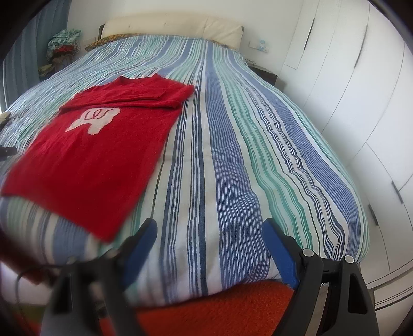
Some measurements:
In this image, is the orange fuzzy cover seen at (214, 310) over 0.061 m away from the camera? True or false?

True

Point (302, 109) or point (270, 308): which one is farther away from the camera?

Point (302, 109)

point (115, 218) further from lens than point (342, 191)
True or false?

False

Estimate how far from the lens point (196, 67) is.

0.721 m

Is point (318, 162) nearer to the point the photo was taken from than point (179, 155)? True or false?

False

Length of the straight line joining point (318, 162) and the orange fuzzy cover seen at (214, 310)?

0.317 m

